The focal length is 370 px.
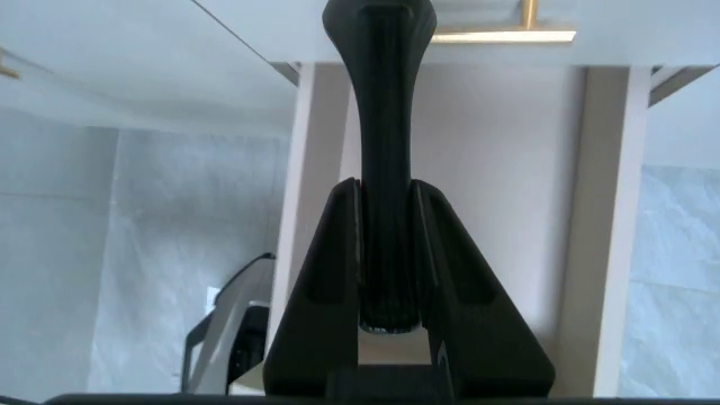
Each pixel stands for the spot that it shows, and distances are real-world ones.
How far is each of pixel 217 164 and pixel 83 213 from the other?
420mm

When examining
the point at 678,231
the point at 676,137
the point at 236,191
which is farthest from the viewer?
the point at 236,191

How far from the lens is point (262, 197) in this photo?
95.7 cm

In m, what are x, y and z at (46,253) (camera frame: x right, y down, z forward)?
(-0.817, 0.137, 0.957)

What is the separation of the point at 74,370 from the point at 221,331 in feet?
2.293

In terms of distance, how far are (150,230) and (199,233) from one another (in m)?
0.175

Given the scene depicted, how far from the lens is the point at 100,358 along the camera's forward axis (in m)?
1.179

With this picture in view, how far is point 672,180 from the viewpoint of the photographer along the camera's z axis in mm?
702

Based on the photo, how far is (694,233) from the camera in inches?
27.31

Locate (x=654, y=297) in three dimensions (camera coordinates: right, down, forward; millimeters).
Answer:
(585, 190, 719)

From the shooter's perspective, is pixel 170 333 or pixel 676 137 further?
pixel 170 333

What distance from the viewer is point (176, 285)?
1065mm

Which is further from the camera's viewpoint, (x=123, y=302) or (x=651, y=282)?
(x=123, y=302)

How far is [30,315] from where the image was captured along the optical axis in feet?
3.120

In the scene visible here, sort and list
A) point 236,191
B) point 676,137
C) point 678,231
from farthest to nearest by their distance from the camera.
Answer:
point 236,191 > point 678,231 > point 676,137

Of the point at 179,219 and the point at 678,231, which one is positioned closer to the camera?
the point at 678,231

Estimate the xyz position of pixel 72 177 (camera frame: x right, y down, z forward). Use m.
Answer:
(-0.755, -0.065, 0.964)

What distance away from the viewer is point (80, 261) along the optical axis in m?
1.044

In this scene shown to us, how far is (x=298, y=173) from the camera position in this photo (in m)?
0.359

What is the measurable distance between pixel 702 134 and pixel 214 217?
990 millimetres

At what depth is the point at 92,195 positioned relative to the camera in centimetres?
104.7

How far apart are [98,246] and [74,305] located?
17.4 centimetres

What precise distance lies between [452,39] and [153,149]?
1.028m
